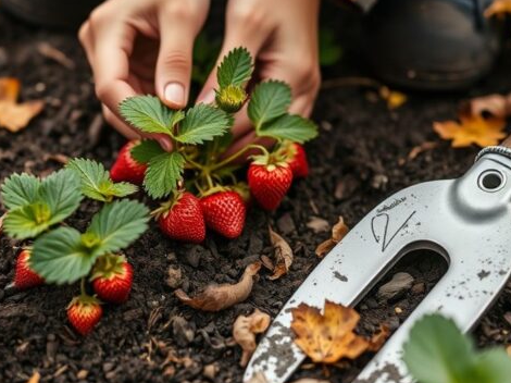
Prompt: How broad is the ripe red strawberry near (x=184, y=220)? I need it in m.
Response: 0.033 m wide.

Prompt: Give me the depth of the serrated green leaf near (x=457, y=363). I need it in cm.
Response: About 83.2 cm.

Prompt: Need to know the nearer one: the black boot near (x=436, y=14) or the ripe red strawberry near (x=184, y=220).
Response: The ripe red strawberry is in front.

